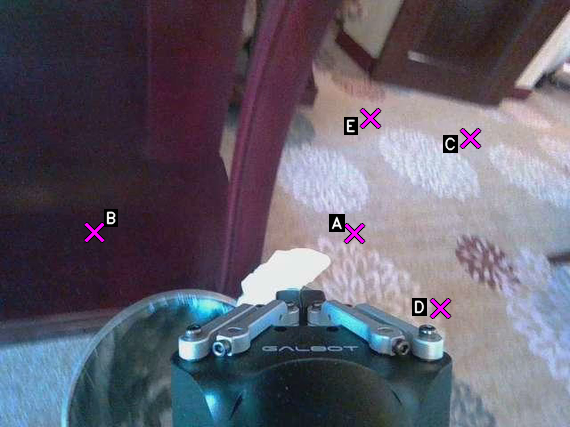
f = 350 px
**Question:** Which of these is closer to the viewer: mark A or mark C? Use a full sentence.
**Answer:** The nearer to the camera, of mark A and mark C, is mark A.

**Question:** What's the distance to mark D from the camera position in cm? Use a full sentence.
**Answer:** From where the picture was taken, mark D is about 86.6 centimetres away.

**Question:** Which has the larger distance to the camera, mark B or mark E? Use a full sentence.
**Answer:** Of mark B and mark E, the one with the larger depth is mark E.

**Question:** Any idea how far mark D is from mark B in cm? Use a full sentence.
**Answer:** Between mark D and mark B, the distance is 81.3 centimetres.

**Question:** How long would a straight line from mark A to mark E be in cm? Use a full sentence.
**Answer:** In the real scene, mark A and mark E are separated by 75.5 centimetres, point to point.

